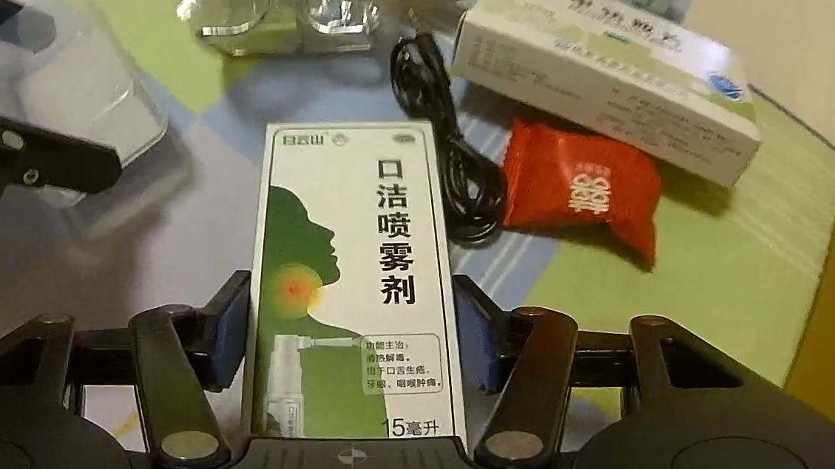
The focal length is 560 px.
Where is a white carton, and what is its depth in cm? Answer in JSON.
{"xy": [354, 347], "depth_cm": 12.4}
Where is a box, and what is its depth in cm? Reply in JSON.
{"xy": [568, 50], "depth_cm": 18.0}
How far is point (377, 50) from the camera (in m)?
0.233
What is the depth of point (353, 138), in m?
0.161
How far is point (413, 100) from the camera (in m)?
0.211
